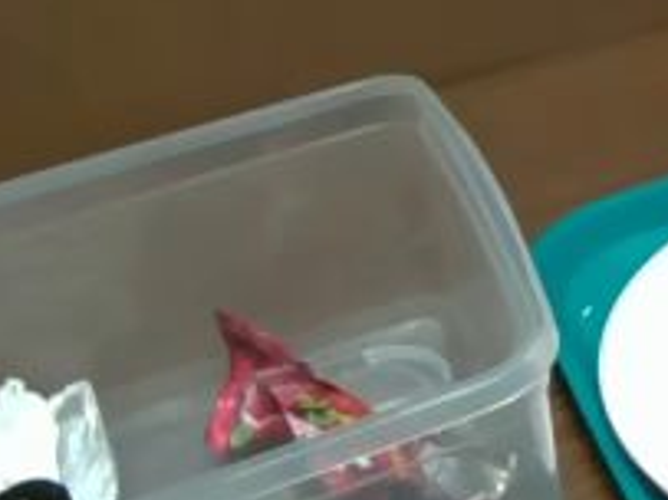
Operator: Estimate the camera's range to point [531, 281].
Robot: Maybe 24.4 centimetres.
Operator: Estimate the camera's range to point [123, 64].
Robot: Maybe 61.1 centimetres.
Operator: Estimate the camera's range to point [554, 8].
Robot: Maybe 60.6 centimetres.
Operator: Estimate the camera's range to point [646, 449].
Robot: Maybe 31.2 centimetres.
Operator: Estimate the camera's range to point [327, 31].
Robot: Maybe 60.5 centimetres.
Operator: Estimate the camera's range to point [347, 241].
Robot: Maybe 39.9 centimetres.
